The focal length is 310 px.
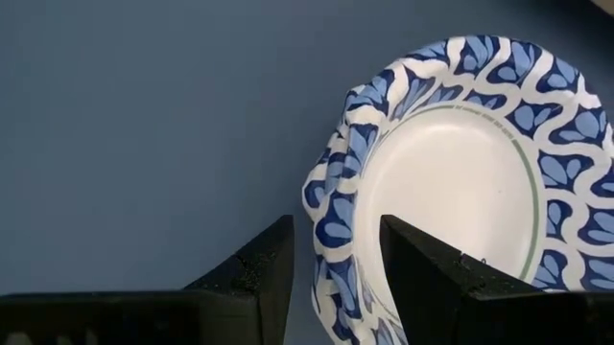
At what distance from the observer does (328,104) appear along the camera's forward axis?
16.9 centimetres

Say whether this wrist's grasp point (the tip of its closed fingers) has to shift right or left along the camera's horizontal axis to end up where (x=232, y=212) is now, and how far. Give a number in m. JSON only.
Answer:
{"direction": "left", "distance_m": 0.048}

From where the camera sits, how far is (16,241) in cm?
12.7

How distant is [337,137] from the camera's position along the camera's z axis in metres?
0.133

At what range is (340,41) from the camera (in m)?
0.171

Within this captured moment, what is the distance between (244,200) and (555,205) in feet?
0.586

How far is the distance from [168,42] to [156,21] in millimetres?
10

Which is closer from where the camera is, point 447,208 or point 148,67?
point 148,67

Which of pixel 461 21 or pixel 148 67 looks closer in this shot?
pixel 148 67

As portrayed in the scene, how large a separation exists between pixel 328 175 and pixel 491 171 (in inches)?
4.44

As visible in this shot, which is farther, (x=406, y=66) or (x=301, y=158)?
(x=301, y=158)

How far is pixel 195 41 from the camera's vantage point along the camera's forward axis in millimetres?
148

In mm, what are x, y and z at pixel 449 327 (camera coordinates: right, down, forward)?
(29, 31, 64)

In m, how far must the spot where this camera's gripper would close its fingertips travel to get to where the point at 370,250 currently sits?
0.056

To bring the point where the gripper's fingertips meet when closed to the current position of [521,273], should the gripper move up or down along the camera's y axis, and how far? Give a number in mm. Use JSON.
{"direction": "down", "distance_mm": 39}

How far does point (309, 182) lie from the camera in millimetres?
135

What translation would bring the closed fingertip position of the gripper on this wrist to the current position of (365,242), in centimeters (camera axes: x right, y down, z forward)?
(1.8, 1.5, 4.7)

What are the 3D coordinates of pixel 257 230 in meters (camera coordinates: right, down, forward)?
(-0.027, 0.028, 0.158)

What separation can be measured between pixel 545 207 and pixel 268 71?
179 mm

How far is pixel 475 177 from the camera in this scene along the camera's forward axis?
7.04 inches

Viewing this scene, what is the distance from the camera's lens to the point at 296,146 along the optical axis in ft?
0.536

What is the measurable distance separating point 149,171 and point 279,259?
0.098m

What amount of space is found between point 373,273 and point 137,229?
115 millimetres

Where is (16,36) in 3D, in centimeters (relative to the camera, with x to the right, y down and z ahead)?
(-12.1, -5.7, 12.7)

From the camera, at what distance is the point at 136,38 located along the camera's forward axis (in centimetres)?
14.0
